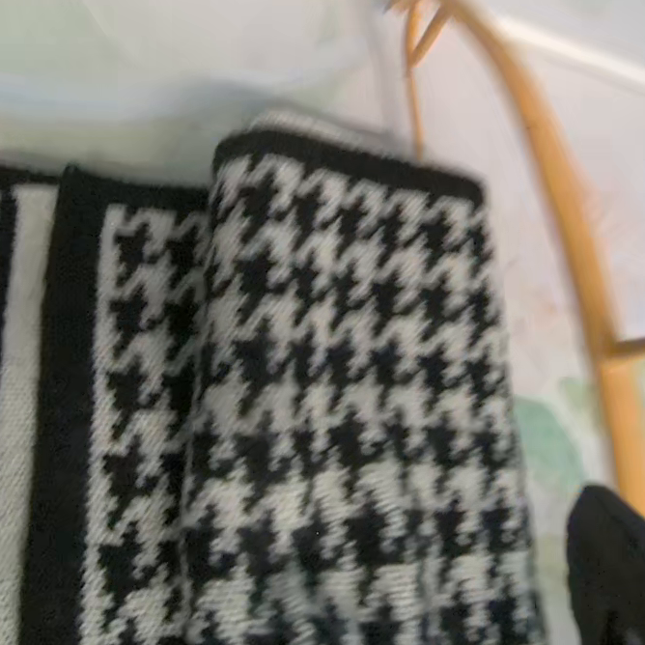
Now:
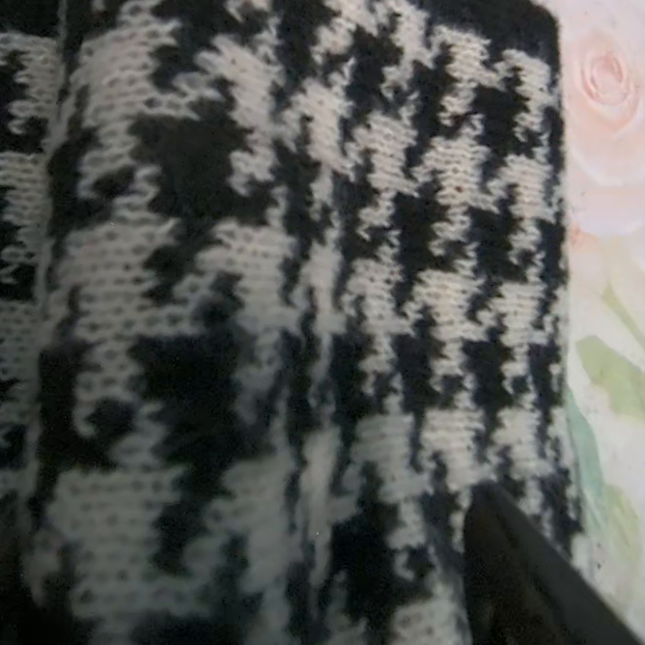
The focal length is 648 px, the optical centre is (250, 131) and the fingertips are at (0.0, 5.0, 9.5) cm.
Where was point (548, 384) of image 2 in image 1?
[482, 384]
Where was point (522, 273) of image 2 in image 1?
[456, 319]
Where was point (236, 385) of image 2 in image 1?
[268, 357]
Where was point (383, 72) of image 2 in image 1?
[357, 224]
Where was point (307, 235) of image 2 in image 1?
[309, 301]
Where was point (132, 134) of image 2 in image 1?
[231, 265]
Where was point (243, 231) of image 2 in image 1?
[274, 300]
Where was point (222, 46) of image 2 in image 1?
[267, 227]
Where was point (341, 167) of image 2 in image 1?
[334, 271]
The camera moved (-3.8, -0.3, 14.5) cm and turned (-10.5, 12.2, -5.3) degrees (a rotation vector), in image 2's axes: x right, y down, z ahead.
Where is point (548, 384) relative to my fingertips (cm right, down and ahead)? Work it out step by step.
Match in image 1: (482, 384)
Lens distortion: small
With the camera's turn undone = (482, 384) rotated by (10.5, -12.2, 5.3) degrees = (311, 259)
Shift in x = 311 - 548 = -237 px
Pixels from centre = 311 - 250 = 61 px
Depth = (focal length × move right - pixels from centre × move ahead) / shift = (648 × (-3.8) - 61 × 14.5) / (-237) = (-2462.4 - 884.5) / (-237) = -3346.9 / (-237) = 14.1 cm
Right of the camera ≈ 6.5 cm
Down from the camera ≈ 5.1 cm
From the fingertips = (right, down, depth) - fingertips = (6.5, 5.1, 14.1) - (0.0, 5.0, 9.5) = (6.5, 0.1, 4.6) cm
Between the fingers? no
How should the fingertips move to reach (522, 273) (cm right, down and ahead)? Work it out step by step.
Match in image 1: (456, 319)
Lens distortion: small
With the camera's turn undone = (456, 319) rotated by (10.5, -12.2, 5.3) degrees = (296, 201)
Shift in x = 296 - 522 = -226 px
Pixels from centre = 296 - 250 = 46 px
Depth = (focal length × move right - pixels from centre × move ahead) / shift = (648 × (-3.8) - 46 × 14.5) / (-226) = (-2462.4 - 667) / (-226) = -3129.4 / (-226) = 13.8 cm
Right of the camera ≈ 5.8 cm
Down from the camera ≈ 2.8 cm
From the fingertips = (right, down, depth) - fingertips = (5.8, 2.8, 13.8) - (0.0, 5.0, 9.5) = (5.8, -2.2, 4.3) cm
Between the fingers? no
